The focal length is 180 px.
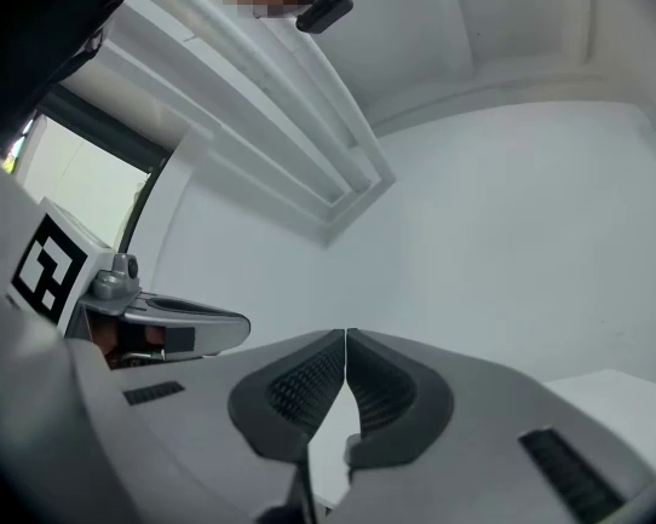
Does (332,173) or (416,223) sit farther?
(332,173)

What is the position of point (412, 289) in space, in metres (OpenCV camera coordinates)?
(0.433, 0.152, 0.893)

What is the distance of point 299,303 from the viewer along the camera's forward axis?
1.05 meters

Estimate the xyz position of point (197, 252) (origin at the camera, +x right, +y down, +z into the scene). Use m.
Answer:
(-0.515, -0.027, 0.653)

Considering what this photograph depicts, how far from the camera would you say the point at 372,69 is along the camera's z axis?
1271mm

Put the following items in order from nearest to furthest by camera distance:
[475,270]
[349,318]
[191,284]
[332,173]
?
1. [191,284]
2. [475,270]
3. [349,318]
4. [332,173]

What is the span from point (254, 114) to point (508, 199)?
1.45 meters

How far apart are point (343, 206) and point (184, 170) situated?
1.00m

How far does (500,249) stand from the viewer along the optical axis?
658 millimetres

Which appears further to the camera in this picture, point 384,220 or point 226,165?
point 384,220

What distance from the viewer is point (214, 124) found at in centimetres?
68.1

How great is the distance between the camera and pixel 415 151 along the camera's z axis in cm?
104.0

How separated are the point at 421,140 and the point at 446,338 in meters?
1.26

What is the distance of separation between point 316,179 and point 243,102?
0.68 m

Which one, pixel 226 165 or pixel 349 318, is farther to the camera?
pixel 349 318

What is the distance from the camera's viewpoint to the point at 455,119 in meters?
0.89

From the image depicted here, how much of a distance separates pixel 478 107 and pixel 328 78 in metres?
1.18

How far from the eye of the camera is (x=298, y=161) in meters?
1.09

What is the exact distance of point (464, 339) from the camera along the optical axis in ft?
2.27

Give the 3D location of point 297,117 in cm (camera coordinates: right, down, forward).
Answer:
(-17.2, -72.0, 75.9)

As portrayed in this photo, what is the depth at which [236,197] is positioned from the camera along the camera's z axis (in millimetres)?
807

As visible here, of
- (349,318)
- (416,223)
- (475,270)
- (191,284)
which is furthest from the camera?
(349,318)

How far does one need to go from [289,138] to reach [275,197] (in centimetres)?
37.5
